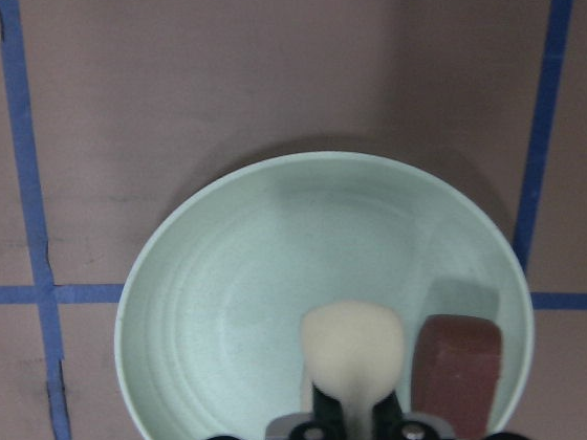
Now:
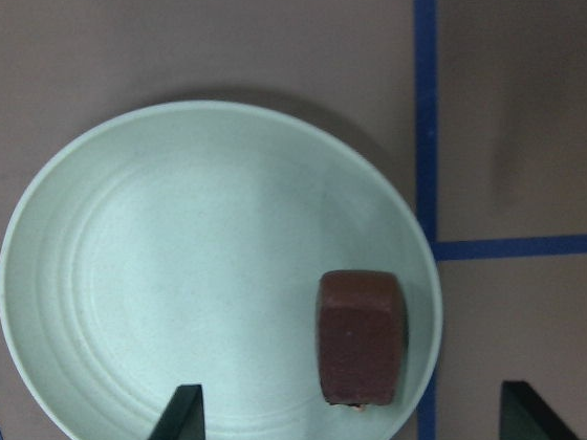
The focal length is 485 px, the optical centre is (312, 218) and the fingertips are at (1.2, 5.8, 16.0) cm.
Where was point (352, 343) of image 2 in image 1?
[458, 385]
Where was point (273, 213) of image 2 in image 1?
[380, 255]
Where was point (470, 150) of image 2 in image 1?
[567, 212]
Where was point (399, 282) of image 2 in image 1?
[499, 330]
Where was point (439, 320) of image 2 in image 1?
[529, 366]
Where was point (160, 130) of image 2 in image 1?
[296, 174]
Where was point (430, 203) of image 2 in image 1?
[524, 257]
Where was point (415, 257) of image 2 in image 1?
[514, 308]
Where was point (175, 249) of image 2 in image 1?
[282, 282]
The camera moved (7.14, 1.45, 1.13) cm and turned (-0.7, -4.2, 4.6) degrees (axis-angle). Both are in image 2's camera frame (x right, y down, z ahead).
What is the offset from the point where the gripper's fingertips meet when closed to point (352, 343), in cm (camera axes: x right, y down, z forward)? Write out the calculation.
Match in image 1: (458, 385)
Lens distortion: small
Without the rotation = (458, 385) rotated by (0.7, 4.2, -4.6) degrees = (510, 369)
Parallax in x = 510 − 352 = 158 px
Pixels from centre = 510 − 312 = 198 px
Depth = (focal length × move right − pixels from centre × move ahead) / parallax = (485 × 7.14 − 198 × 1.13) / 158 = (3462.9 − 223.74) / 158 = 3239.16 / 158 = 20.5 cm
Right of the camera = (x − centre x) × depth / focal length = (352 − 312) × 20.5 / 485 = 1.7 cm
Down from the camera = (y − centre y) × depth / focal length = (343 − 218) × 20.5 / 485 = 5.3 cm
Offset = (right, down, depth) − fingertips = (1.7, 5.3, 20.5) − (1.2, 5.8, 16.0) = (0.5, -0.5, 4.5) cm
Between the fingers? no
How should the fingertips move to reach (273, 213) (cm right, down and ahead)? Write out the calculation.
Match in image 1: (380, 255)
Lens distortion: small
Without the rotation = (380, 255) rotated by (0.7, 4.2, -4.6) degrees = (419, 242)
Parallax in x = 419 − 273 = 146 px
Pixels from centre = 419 − 312 = 107 px
Depth = (focal length × move right − pixels from centre × move ahead) / parallax = (485 × 7.14 − 107 × 1.13) / 146 = (3462.9 − 120.91) / 146 = 3341.99 / 146 = 22.9 cm
Right of the camera = (x − centre x) × depth / focal length = (273 − 312) × 22.9 / 485 = -1.8 cm
Down from the camera = (y − centre y) × depth / focal length = (213 − 218) × 22.9 / 485 = -0.2 cm
Offset = (right, down, depth) − fingertips = (-1.8, -0.2, 22.9) − (1.2, 5.8, 16.0) = (-3.0, -6.0, 6.9) cm
Between the fingers? no
